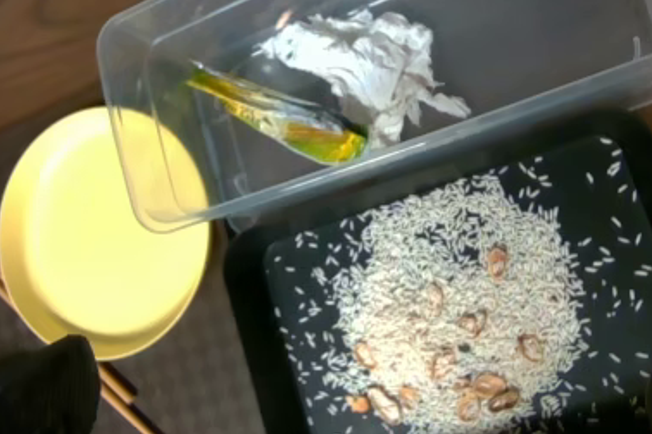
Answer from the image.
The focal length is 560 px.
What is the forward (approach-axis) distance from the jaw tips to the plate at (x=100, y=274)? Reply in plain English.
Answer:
Around 286 millimeters to go.
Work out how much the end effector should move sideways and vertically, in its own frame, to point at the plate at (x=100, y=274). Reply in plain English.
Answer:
Move 205 millimeters to the left and 169 millimeters down.
